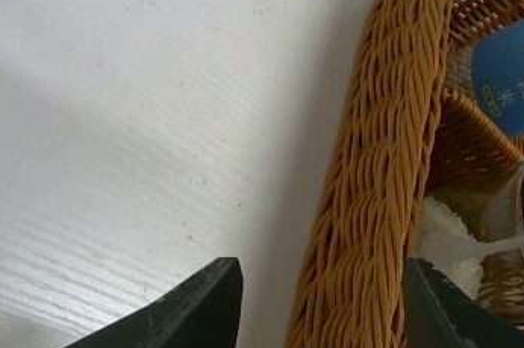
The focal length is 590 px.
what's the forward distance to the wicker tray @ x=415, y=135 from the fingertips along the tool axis That'd be 9.0 centimetres.
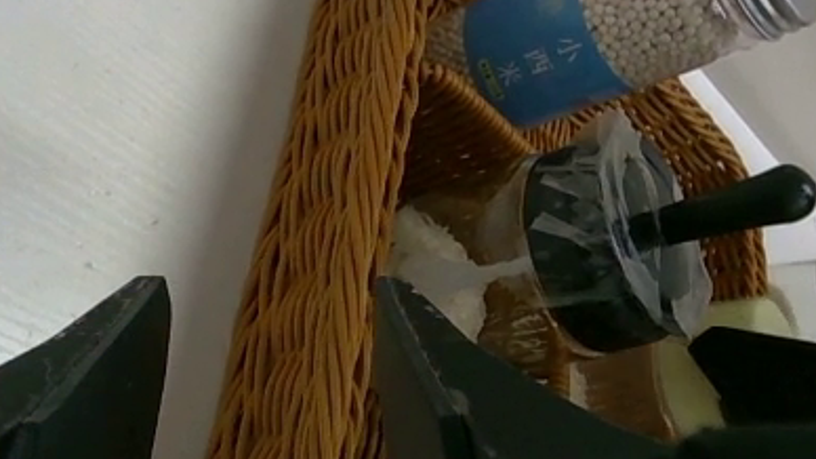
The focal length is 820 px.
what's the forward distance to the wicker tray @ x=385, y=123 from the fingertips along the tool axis That'd be 9.7 centimetres.
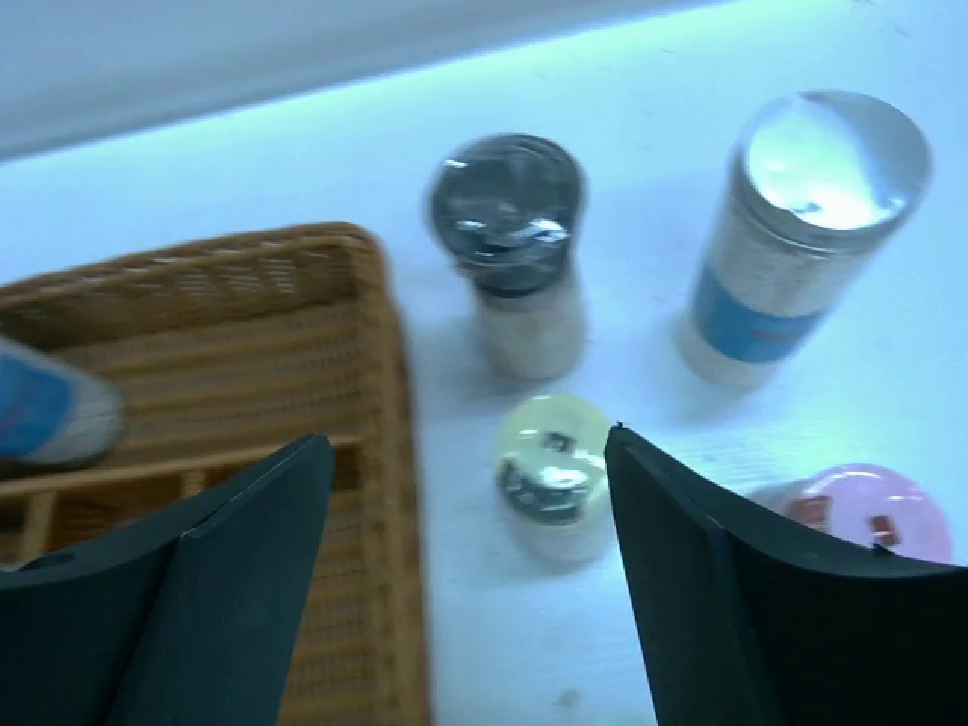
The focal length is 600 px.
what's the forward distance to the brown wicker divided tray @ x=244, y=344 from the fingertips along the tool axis That'd be 16.9 centimetres.
